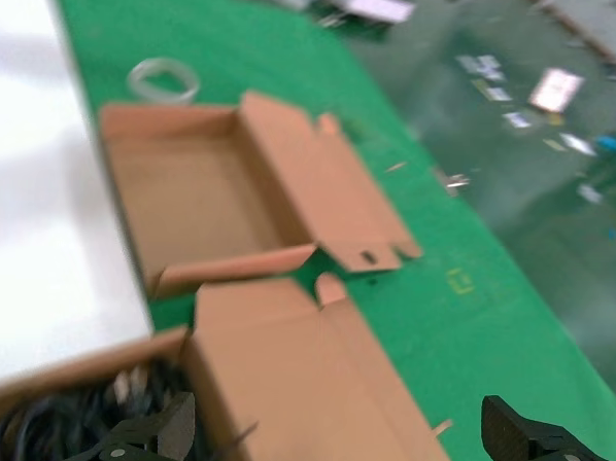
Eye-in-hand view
From the viewpoint of this photo, point <570, 380> is 22.5 inches away.
distance from point <515, 139> to point <276, 236> is roughly 126.3 inches
From the viewpoint of this photo, point <315, 115> is 28.7 inches away.
Measured from the camera, point <515, 139> is 124.1 inches away.
Seen from the camera, point <53, 212> lies at a depth of 16.1 inches.
From where the picture was taken, point <276, 236> is about 20.4 inches away.
The distance between the lens and point <434, 259> is 24.2 inches.
